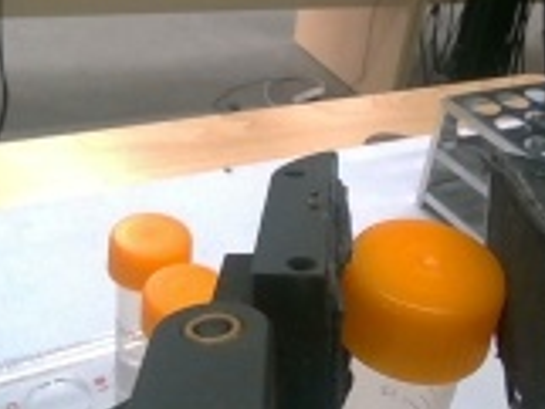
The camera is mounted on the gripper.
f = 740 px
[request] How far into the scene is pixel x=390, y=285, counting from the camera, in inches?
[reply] 3.6 in
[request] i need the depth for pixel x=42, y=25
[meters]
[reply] 2.369 m
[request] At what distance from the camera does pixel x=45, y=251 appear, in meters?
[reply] 0.371 m
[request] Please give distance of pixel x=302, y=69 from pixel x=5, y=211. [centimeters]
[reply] 200.6 cm
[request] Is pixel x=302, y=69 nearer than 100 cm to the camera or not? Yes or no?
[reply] no
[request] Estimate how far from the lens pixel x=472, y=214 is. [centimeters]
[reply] 40.5 cm
